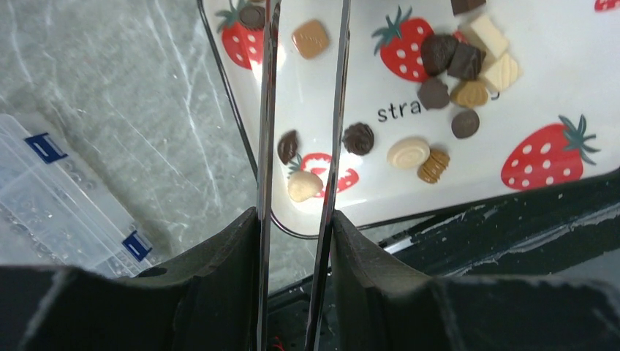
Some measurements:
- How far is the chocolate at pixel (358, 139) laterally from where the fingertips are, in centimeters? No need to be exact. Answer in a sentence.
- It's 5 centimeters right.
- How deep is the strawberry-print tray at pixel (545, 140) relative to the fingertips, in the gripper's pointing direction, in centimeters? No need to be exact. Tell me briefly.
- Approx. 13 centimeters.
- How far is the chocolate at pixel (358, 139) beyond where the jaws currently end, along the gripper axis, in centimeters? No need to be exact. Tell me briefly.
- About 13 centimeters.
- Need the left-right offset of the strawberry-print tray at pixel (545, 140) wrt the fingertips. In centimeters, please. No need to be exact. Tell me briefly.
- 22 centimeters right, roughly.
